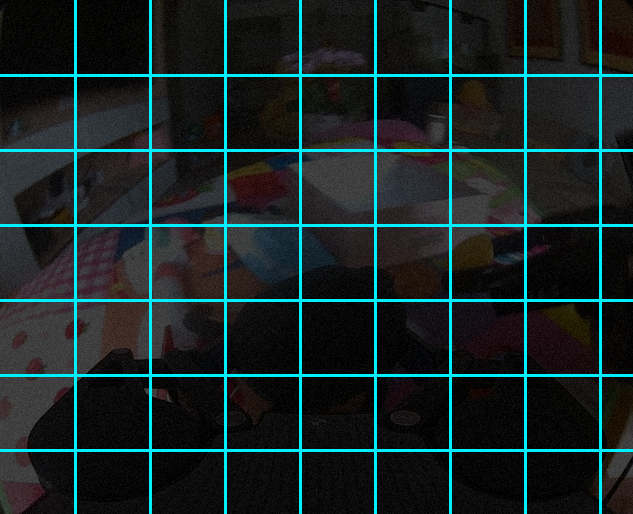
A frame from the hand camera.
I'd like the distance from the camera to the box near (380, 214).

About 27.2 cm

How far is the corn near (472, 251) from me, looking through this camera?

About 20.5 cm

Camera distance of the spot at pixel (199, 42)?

About 307.5 cm

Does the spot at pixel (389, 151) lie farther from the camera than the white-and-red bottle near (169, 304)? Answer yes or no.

Yes

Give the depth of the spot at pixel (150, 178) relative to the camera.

About 174.4 cm

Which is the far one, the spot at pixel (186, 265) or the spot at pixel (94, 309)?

The spot at pixel (186, 265)

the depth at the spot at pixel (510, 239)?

About 22.1 cm

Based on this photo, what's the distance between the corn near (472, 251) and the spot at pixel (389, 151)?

About 54.2 cm

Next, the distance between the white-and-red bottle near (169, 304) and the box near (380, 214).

About 20.4 cm

